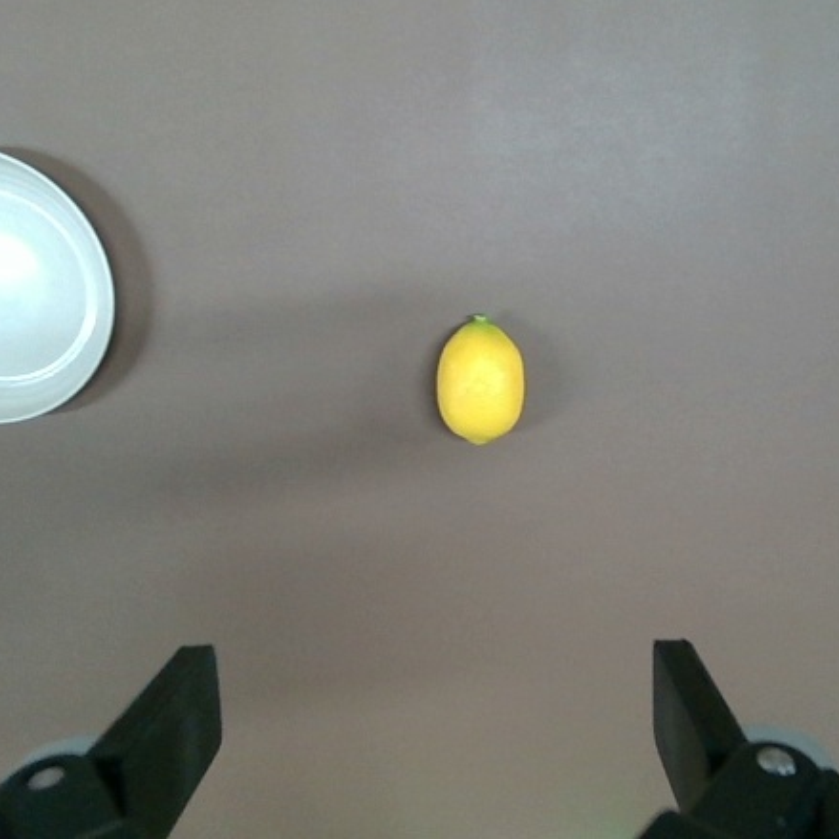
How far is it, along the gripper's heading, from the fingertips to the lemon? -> roughly 345 mm
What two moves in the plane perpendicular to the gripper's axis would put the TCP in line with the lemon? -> 9 mm right, 19 mm up
